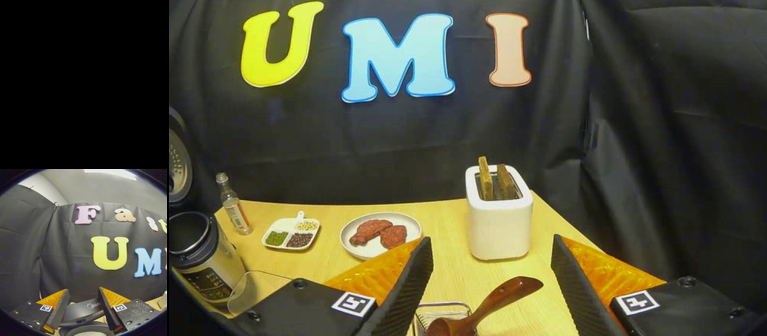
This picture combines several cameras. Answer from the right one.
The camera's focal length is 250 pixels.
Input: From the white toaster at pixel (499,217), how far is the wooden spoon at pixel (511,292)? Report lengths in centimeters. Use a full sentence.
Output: The white toaster at pixel (499,217) and the wooden spoon at pixel (511,292) sit about 23.9 centimetres from each other.
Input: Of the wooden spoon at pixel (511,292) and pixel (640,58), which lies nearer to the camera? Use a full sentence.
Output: Between the wooden spoon at pixel (511,292) and pixel (640,58), the one that comes first in depth is the wooden spoon at pixel (511,292).
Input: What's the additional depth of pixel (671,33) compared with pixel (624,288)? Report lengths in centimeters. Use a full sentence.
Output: Measured from the camera, pixel (671,33) sits behind pixel (624,288) by 36.3 centimetres.
